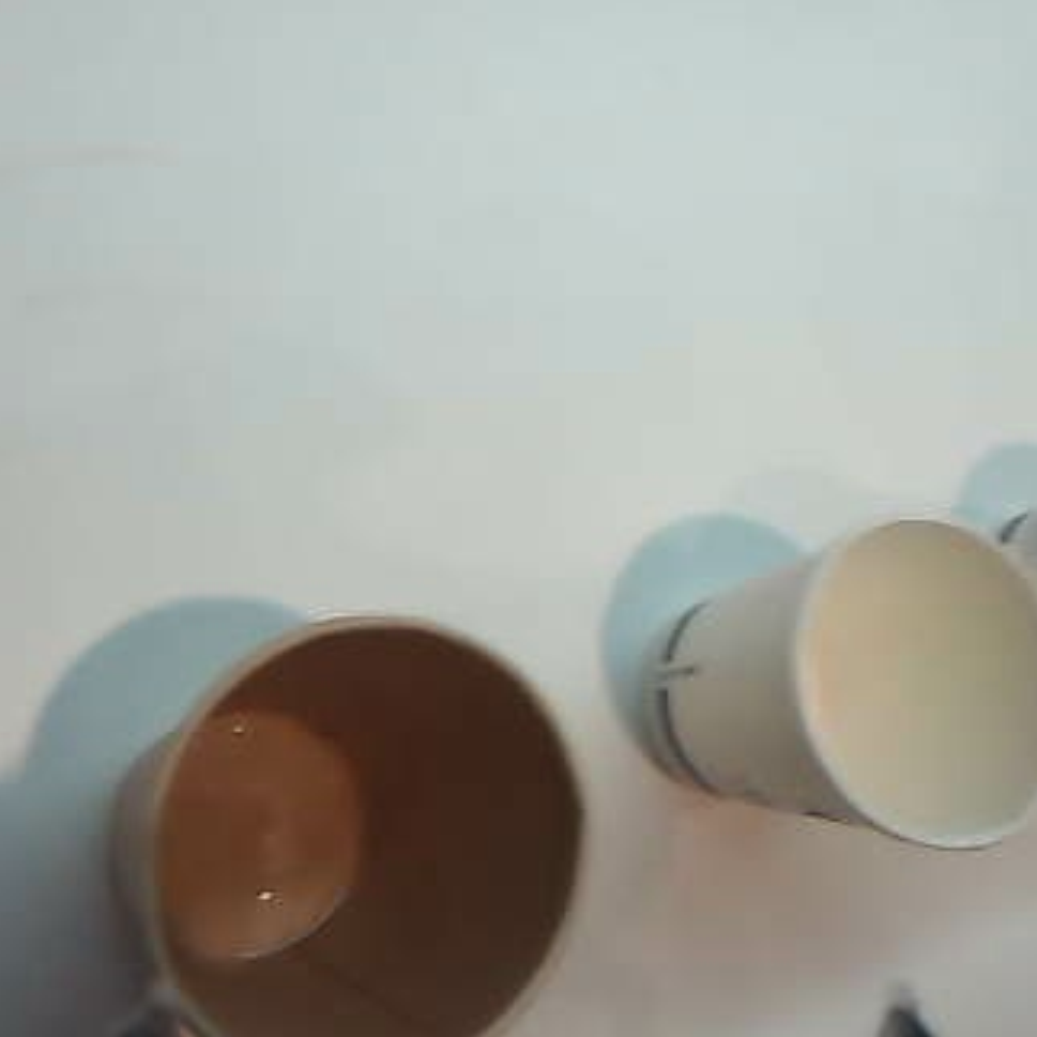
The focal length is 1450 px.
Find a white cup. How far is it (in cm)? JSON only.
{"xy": [881, 685], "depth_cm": 32.2}
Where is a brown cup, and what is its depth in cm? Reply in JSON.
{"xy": [418, 813], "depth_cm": 30.7}
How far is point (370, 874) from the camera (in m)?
0.320
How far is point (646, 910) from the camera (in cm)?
36.0
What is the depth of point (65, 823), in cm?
29.8
